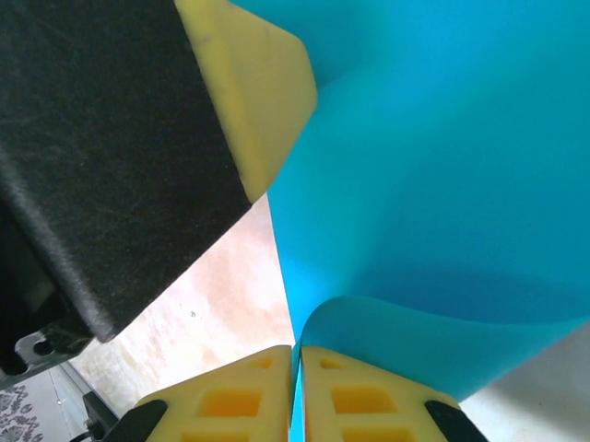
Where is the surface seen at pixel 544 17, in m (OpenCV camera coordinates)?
(0.043, -0.036, 0.063)

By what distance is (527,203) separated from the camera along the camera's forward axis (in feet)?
0.240

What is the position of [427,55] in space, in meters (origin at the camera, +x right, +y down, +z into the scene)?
(0.028, -0.036, 0.077)

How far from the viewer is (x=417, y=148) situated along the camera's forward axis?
0.277ft

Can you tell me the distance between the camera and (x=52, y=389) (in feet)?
1.774

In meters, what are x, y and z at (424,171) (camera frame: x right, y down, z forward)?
(0.030, -0.012, 0.085)

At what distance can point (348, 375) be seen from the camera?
7.3cm

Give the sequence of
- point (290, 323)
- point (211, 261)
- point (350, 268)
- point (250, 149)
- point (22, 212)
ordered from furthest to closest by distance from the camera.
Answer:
point (211, 261) → point (290, 323) → point (350, 268) → point (250, 149) → point (22, 212)

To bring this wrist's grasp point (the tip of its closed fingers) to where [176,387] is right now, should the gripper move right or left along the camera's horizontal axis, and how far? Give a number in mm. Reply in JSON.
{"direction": "left", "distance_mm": 23}

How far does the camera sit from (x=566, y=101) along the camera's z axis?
0.064 meters

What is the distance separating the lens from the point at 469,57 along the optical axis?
7.2 centimetres

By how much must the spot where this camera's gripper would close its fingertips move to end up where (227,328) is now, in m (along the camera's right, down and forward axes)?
(-0.031, 0.011, 0.069)

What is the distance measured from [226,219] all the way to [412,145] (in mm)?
48

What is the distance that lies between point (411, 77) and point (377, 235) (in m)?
0.040

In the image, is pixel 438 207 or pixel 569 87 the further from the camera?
pixel 438 207

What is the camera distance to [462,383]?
8.9cm

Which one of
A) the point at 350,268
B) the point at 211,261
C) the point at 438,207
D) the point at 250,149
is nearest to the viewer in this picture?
the point at 250,149

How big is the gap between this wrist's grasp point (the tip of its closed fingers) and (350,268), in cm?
3.1

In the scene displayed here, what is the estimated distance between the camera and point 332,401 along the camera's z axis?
2.49 inches

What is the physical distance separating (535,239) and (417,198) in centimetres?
2.6

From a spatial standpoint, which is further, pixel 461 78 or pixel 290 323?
pixel 290 323

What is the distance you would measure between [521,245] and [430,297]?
26 mm

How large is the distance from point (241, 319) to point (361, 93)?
0.104 m

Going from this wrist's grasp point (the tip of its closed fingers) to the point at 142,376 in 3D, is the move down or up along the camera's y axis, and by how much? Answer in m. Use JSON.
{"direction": "down", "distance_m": 0.074}

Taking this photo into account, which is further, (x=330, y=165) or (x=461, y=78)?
(x=330, y=165)

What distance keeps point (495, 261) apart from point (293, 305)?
0.069 meters

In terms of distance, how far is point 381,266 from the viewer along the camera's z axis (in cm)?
10.0
